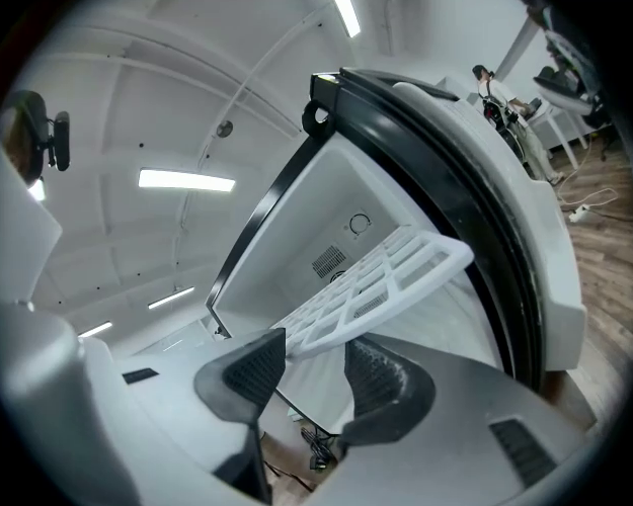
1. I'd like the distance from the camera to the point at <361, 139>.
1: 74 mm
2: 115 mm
2
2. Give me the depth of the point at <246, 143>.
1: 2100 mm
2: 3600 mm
1
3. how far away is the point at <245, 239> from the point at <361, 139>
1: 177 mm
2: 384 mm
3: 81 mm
1
